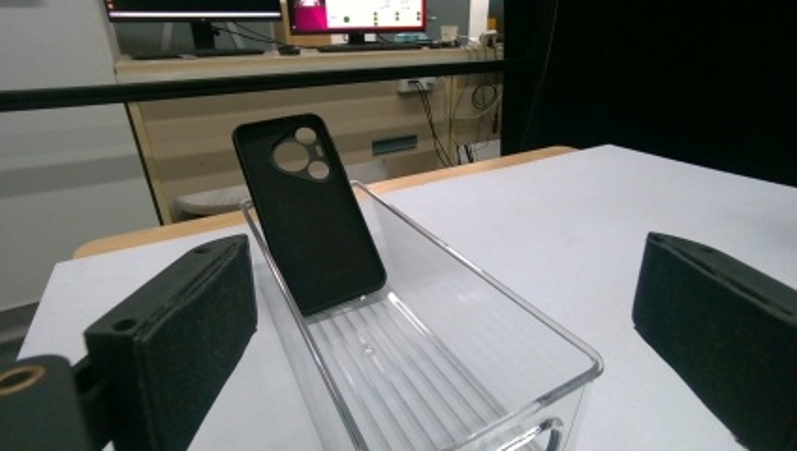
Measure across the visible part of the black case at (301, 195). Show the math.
Physical size ≈ 16.4 cm
Edges: (271, 121), (344, 301)
Size in pixels = sqrt((344 - 271)^2 + (301 - 121)^2) = 194 px
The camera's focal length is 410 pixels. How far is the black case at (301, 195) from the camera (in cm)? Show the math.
Distance from the camera = focal length * physical size / size in pixels = 410 * 16.4 / 194 = 34.7 cm
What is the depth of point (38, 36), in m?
1.038
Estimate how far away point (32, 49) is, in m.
1.041
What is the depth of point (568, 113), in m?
1.627
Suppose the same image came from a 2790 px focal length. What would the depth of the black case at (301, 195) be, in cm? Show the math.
Distance from the camera = focal length * physical size / size in pixels = 2790 * 16.4 / 194 = 235.9 cm
